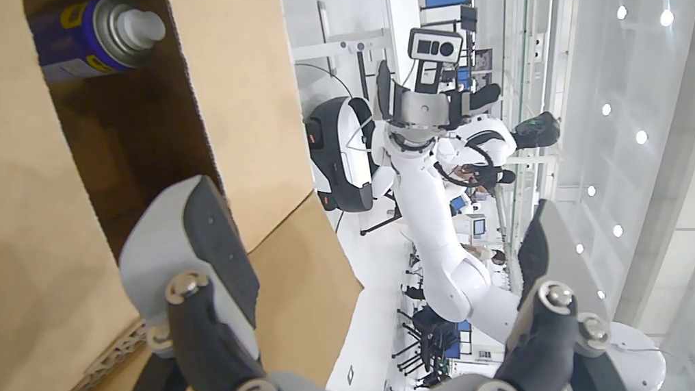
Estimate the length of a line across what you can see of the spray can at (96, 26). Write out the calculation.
Actual size: about 4.4 cm
Opposite edges: (90, 0), (109, 75)
Apparent size = sqrt((109 - 90)^2 + (75 - 0)^2) = 77 px
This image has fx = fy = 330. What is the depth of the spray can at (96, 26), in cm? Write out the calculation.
Depth = focal length * actual size / apparent size = 330 * 4.4 / 77 = 18.9 cm
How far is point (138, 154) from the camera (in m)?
0.29
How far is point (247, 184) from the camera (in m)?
0.22
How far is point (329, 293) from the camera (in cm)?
31.1
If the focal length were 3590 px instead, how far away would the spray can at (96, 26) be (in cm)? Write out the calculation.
Depth = focal length * actual size / apparent size = 3590 * 4.4 / 77 = 205.1 cm
